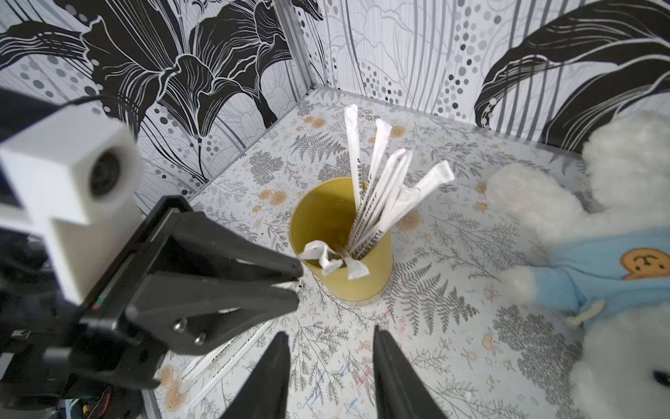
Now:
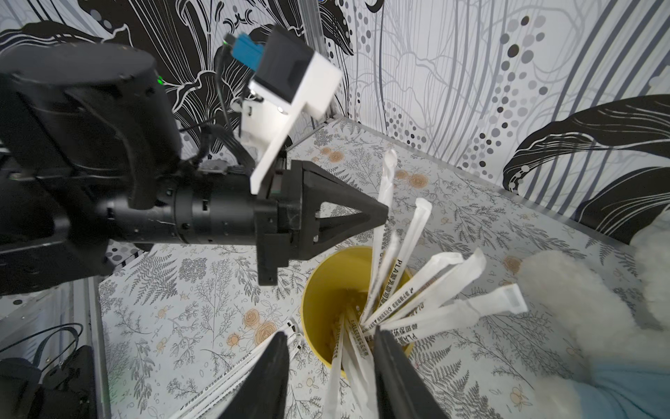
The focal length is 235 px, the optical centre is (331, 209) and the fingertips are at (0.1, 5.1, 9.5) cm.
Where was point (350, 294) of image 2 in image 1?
[338, 230]
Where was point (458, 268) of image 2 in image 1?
[405, 160]
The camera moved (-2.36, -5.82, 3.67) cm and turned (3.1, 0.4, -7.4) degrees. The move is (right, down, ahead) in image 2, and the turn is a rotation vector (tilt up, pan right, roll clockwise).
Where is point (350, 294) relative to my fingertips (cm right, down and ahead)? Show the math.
In image 1: (338, 230)
Lens distortion: small, but non-square pixels can throw off triangulation
Depth by eye ≈ 32.4 cm
Right of the camera ≈ 2.6 cm
Down from the camera ≈ 10.9 cm
Offset = (right, down, depth) - fingertips = (2.6, 10.9, 32.4) - (0.1, 5.1, 9.5) = (2.5, 5.8, 22.9) cm
Would the fingertips close on that exact spot? no
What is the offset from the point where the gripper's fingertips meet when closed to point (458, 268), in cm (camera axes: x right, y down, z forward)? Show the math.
In image 1: (405, 160)
Lens distortion: small, but non-square pixels can throw off triangulation
Depth by eye ≈ 16.2 cm
Right of the camera ≈ 8.7 cm
Down from the camera ≈ 3.8 cm
Offset = (right, down, depth) - fingertips = (8.7, 3.8, 16.2) - (0.1, 5.1, 9.5) = (8.6, -1.3, 6.7) cm
Would the fingertips close on that exact spot? no
